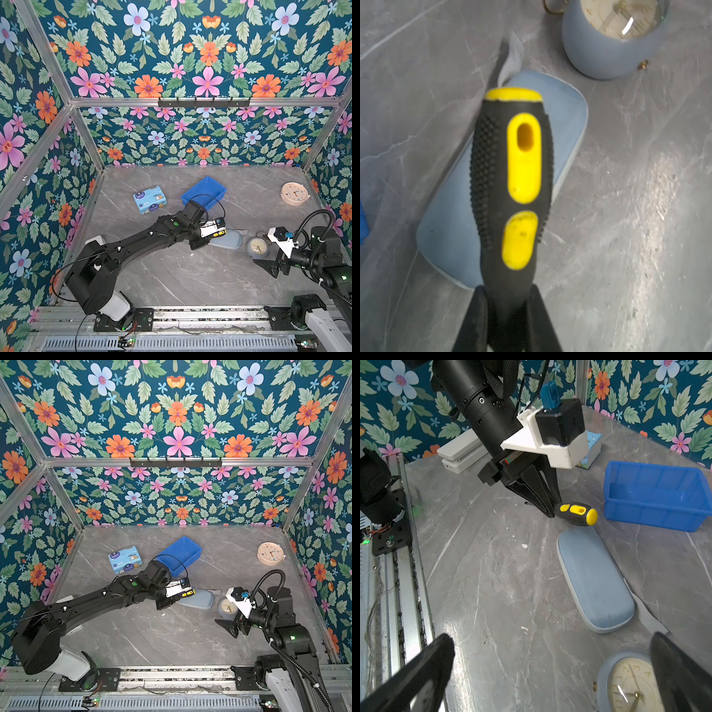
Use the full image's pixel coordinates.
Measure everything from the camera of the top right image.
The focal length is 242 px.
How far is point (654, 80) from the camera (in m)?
0.23
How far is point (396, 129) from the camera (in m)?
0.25
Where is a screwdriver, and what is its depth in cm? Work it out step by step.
Pixel: (514, 186)
Edges: (476, 222), (545, 222)
Size in the image = 545 − 476 = 69 px
True size ≈ 2.0 cm
Distance from the camera = focal length × true size / size in the image = 242 × 2.0 / 69 = 7.0 cm
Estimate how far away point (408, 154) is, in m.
0.24
